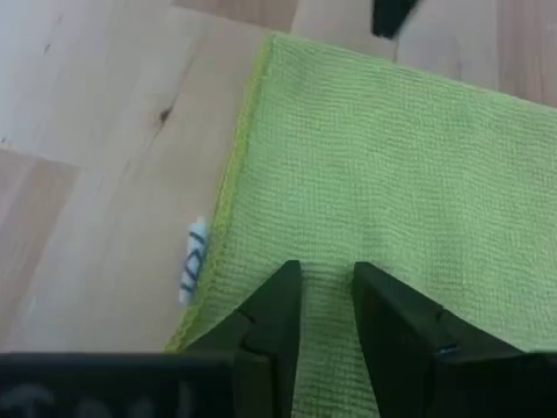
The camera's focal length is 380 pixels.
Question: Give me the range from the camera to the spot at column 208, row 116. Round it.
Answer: 12 cm

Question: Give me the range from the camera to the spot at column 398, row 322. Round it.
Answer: 7 cm

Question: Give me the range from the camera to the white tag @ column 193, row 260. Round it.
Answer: 11 cm

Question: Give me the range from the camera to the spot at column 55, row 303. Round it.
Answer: 10 cm

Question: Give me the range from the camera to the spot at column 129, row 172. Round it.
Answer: 11 cm

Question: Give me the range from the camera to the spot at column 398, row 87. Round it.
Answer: 13 cm

